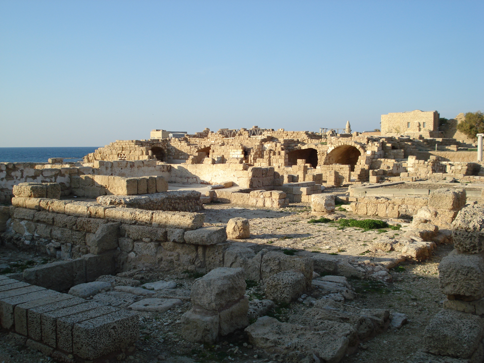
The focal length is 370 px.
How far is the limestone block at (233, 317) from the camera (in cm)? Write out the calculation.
Endpoints: (245, 295), (220, 335)
Actual size ≈ 45.2 cm
Size in pixels = √((245 - 220)² + (335 - 295)²) = 47 px
Depth = focal length · actual size / size in pixels = 370 · 45.2 / 47 = 355.8 cm
